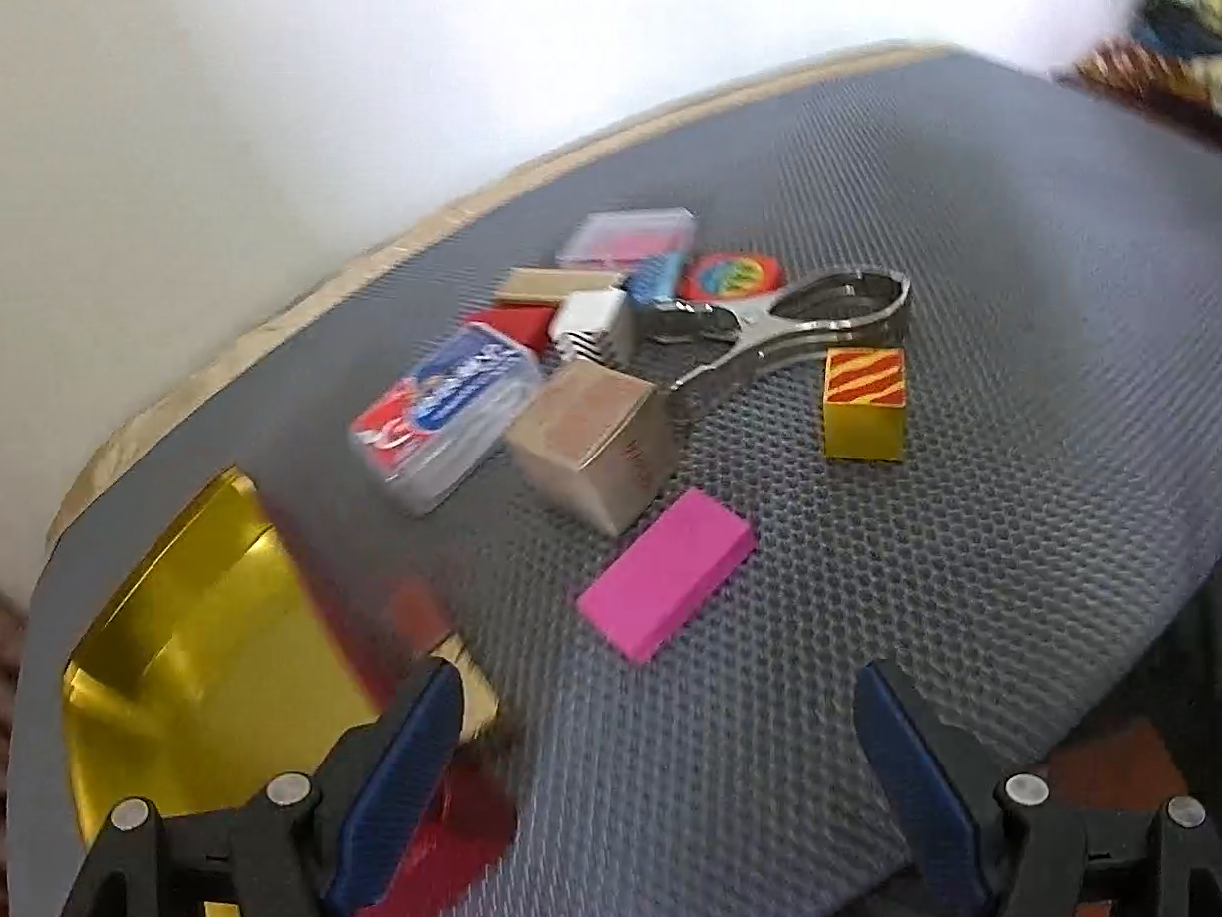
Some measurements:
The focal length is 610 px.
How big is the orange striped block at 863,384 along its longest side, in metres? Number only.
0.043
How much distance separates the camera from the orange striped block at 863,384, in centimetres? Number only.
21.7
